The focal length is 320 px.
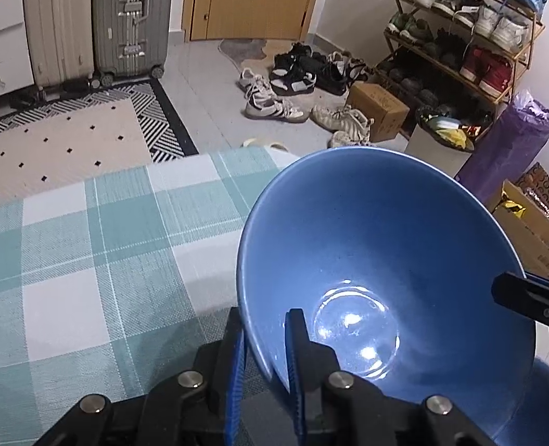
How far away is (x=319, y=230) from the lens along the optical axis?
7.70 inches

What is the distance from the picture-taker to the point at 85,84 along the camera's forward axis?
1.287m

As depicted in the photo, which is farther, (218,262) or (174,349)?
(218,262)

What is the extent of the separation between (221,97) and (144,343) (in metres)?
1.457

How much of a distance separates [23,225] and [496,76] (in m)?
1.732

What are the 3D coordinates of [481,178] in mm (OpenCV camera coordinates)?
(998, -220, 1299)

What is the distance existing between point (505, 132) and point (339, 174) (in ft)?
4.650

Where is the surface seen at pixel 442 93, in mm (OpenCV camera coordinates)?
(939, -726, 1506)

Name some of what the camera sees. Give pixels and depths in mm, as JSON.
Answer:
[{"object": "large blue bowl", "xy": [384, 283], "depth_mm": 215}, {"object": "checked tablecloth", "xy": [14, 283], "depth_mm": 242}, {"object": "shoe rack", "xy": [467, 28], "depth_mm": 1100}]

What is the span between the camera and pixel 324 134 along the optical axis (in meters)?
1.452

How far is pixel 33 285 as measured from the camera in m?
0.248

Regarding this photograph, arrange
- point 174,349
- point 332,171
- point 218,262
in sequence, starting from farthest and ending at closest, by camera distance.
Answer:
point 218,262 → point 174,349 → point 332,171

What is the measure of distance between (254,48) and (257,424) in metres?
2.372

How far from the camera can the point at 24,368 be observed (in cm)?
19.6

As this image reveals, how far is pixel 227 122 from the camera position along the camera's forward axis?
53.22 inches

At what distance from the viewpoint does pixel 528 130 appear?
3.322 feet

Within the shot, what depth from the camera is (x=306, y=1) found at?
7.099ft

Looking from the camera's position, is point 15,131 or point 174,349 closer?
point 174,349
